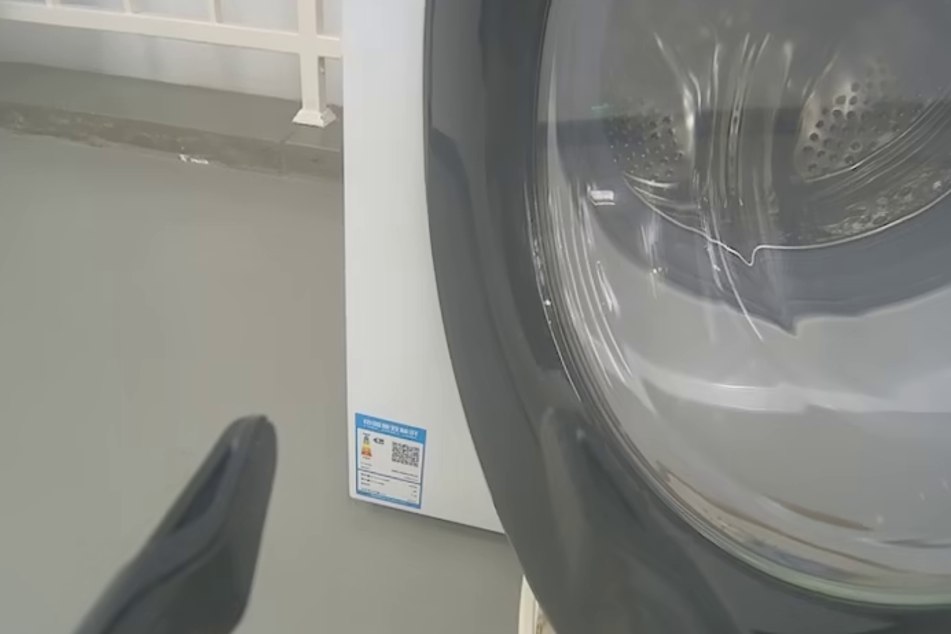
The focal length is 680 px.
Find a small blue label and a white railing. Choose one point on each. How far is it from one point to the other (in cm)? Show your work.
Small blue label: pixel (389, 440), depth: about 58.3 cm
White railing: pixel (297, 41), depth: about 113.4 cm
Gap in the image plane: about 58.8 cm
Depth gap = 113.4 - 58.3 = 55.1 cm
Total distance = sqrt(gap in the image plane^2 + depth gap^2) = sqrt(58.8^2 + 55.1^2) = 80.6 cm
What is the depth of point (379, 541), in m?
0.627
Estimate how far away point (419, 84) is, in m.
0.412
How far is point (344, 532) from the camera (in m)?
0.632
